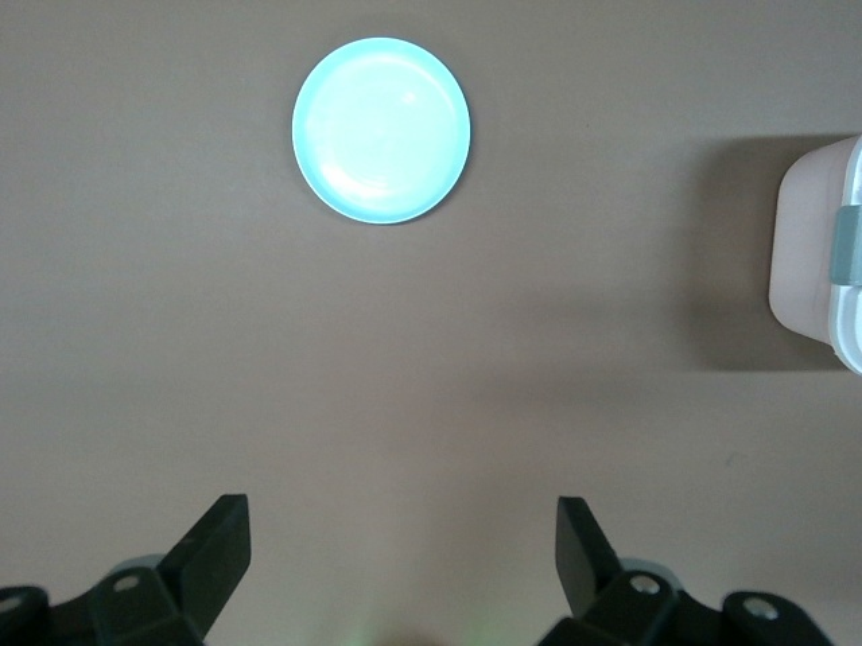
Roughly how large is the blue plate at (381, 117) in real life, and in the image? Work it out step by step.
Real size ~ 18.6 cm
Opposite edges: (381, 38), (381, 224)
Size in pixels = 224 - 38 = 186 px
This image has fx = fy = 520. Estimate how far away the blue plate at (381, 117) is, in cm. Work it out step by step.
Distance = focal length * real size / size in pixels = 520 * 18.6 / 186 = 52.0 cm
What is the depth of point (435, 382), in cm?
60.4
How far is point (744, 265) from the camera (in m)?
0.575
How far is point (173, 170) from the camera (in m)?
0.568
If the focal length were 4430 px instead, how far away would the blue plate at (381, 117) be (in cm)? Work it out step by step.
Distance = focal length * real size / size in pixels = 4430 * 18.6 / 186 = 443.0 cm
